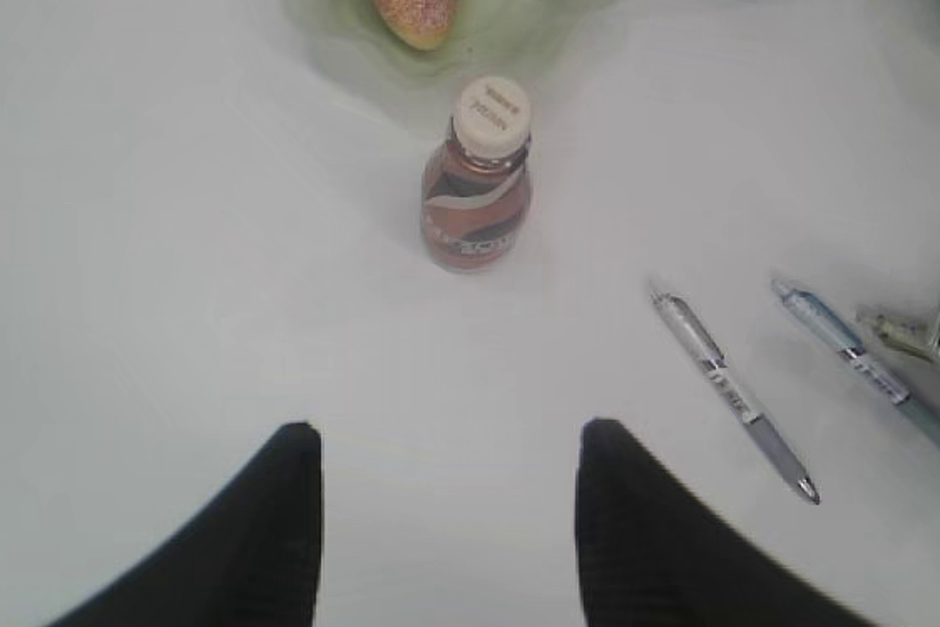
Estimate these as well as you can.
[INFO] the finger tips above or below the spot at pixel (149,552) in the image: above
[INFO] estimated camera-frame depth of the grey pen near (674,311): 0.474 m
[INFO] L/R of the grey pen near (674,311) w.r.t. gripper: right
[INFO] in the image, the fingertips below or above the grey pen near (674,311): below
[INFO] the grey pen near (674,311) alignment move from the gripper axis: right by 0.133 m, down by 0.123 m
